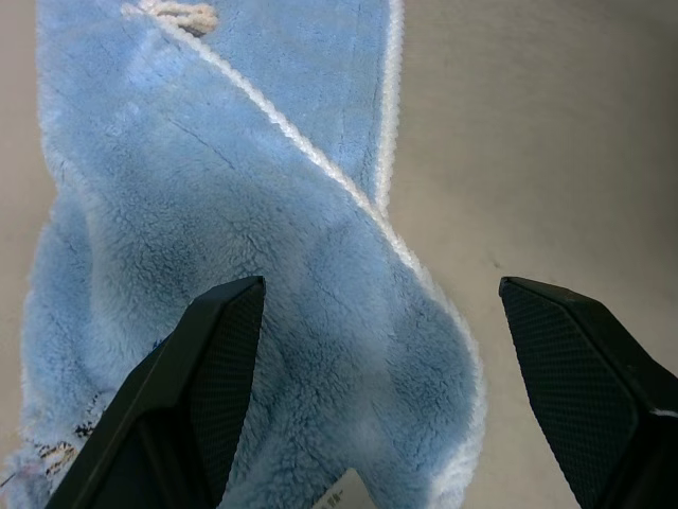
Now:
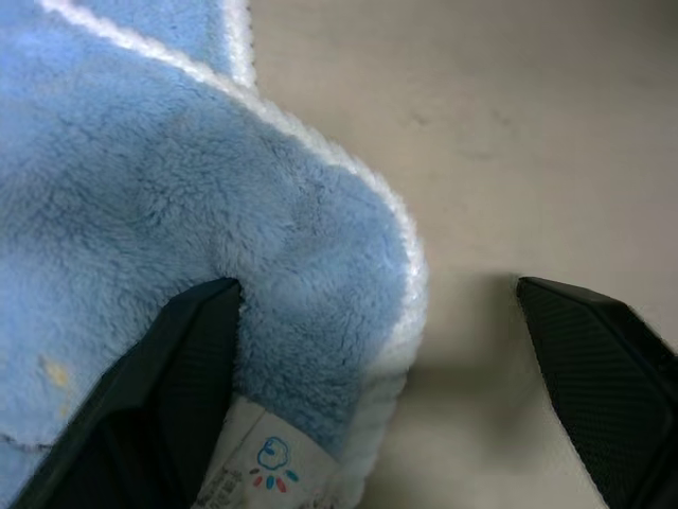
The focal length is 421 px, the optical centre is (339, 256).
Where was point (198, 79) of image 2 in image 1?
[358, 206]
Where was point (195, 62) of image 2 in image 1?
[359, 193]
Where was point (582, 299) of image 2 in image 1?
on the gripper
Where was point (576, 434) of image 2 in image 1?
on the gripper
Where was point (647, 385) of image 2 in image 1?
on the gripper
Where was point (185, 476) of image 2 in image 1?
on the gripper
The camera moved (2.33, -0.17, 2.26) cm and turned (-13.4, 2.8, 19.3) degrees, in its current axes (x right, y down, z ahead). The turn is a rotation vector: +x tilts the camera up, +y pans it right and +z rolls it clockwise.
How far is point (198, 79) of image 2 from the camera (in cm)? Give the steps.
Same point in image 1: (358, 206)
Lens distortion: small
Without the rotation = (358, 206) rotated by (13.4, -2.8, -19.3) degrees = (302, 103)
Parallax in x = 302 - 198 = 104 px
Pixels from centre = 302 - 339 = -37 px
Depth = (focal length * move right - pixels from centre * move ahead) / parallax = (421 * 2.33 - (-37) * 2.26) / 104 = (980.93 - (-83.62)) / 104 = 1064.55 / 104 = 10.2 cm
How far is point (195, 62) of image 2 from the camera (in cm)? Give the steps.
Same point in image 1: (359, 193)
Lens distortion: small
Without the rotation = (359, 193) rotated by (13.4, -2.8, -19.3) degrees = (299, 89)
Parallax in x = 299 - 195 = 104 px
Pixels from centre = 299 - 339 = -40 px
Depth = (focal length * move right - pixels from centre * move ahead) / parallax = (421 * 2.33 - (-40) * 2.26) / 104 = (980.93 - (-90.4)) / 104 = 1071.33 / 104 = 10.3 cm
